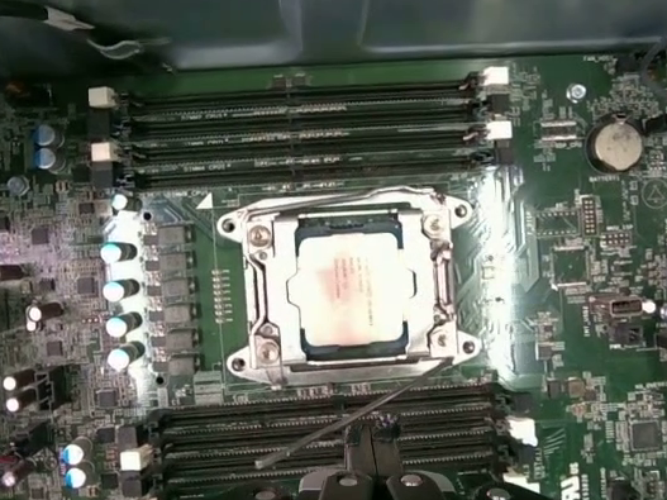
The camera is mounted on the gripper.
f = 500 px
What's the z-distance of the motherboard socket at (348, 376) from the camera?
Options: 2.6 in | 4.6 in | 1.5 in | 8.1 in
8.1 in
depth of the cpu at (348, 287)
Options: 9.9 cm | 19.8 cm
19.8 cm
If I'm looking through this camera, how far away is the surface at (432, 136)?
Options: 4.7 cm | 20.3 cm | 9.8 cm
20.3 cm
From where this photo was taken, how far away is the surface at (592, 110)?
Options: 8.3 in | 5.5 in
8.3 in
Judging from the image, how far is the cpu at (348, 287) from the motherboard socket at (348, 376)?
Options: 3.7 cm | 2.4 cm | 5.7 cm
3.7 cm
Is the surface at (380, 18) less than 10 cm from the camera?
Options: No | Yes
No
